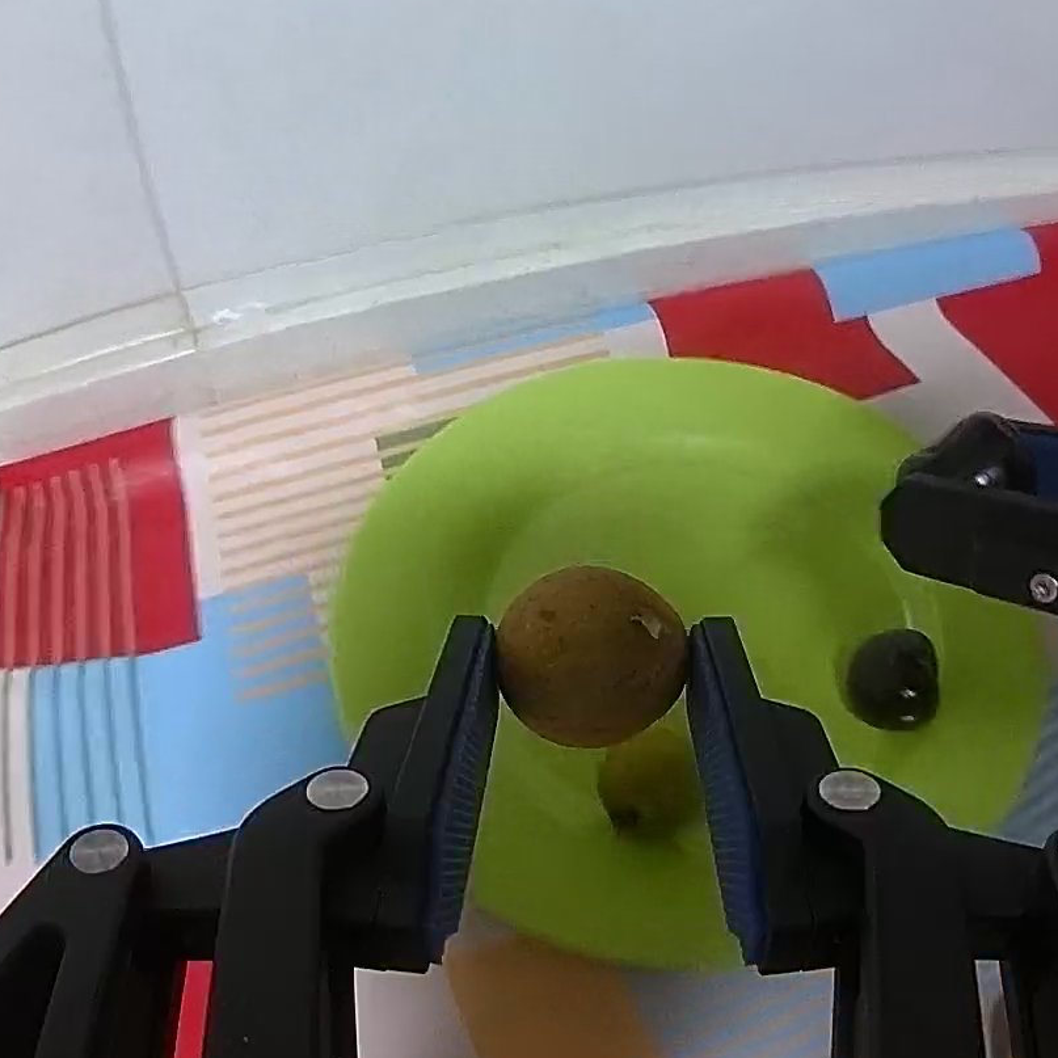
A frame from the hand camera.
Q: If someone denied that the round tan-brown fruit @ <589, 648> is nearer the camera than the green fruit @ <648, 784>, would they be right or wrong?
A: Wrong
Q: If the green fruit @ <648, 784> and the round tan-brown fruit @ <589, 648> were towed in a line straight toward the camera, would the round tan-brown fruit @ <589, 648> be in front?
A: Yes
